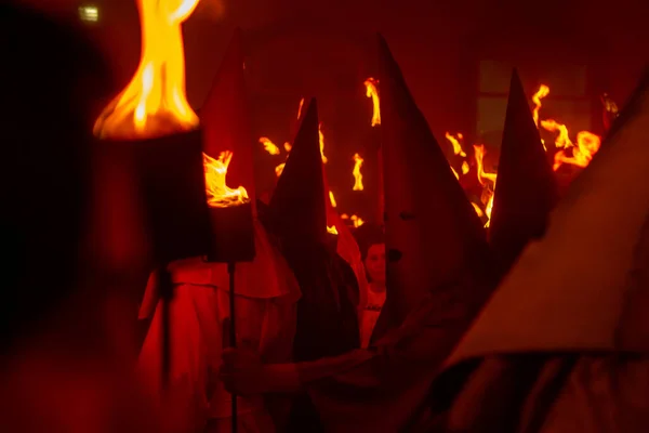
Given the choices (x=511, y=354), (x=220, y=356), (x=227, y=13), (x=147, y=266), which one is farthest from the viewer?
(x=227, y=13)

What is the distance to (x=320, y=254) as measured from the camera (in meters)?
3.24

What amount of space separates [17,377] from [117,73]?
1.82 m

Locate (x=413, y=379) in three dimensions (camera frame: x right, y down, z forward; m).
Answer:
(0.34, 0.61, 2.96)

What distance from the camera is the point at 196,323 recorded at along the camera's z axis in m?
2.95

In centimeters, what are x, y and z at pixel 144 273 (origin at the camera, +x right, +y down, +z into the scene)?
(-58, 18, 251)

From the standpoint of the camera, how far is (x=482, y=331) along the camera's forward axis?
0.99 meters

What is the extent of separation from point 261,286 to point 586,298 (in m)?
2.08

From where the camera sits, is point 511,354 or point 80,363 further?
point 80,363

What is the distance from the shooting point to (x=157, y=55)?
2232mm

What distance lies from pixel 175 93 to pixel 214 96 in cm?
129

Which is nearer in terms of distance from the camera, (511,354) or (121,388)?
(511,354)

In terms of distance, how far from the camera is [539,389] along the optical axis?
3.22 ft

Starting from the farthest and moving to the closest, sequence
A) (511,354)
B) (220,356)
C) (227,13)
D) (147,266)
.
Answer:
(227,13) > (220,356) > (147,266) > (511,354)

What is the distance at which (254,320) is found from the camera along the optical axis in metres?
3.02

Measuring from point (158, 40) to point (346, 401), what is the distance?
4.95ft

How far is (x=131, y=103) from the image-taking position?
2064 millimetres

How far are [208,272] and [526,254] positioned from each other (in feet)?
6.78

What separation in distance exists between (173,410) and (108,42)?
2.39 meters

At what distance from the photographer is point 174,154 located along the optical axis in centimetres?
183

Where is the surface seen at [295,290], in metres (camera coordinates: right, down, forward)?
(-0.11, 0.29, 3.06)

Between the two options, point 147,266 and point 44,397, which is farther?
point 44,397

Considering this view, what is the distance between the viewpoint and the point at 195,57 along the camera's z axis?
576 cm
